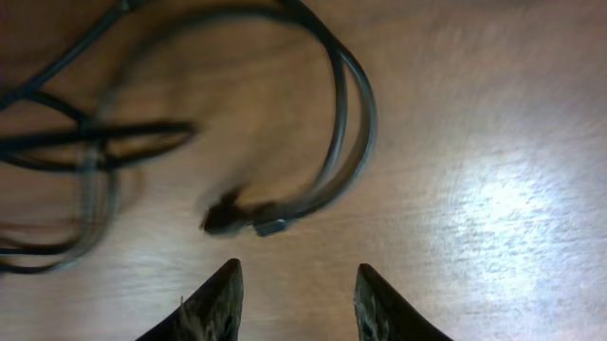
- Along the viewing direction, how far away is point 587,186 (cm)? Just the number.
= 17.8
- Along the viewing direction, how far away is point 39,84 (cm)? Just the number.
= 18.8
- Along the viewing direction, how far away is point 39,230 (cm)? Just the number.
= 23.3
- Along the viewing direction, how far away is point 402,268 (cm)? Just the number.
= 21.3
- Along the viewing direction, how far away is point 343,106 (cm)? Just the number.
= 17.5
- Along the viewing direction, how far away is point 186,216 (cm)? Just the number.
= 21.5
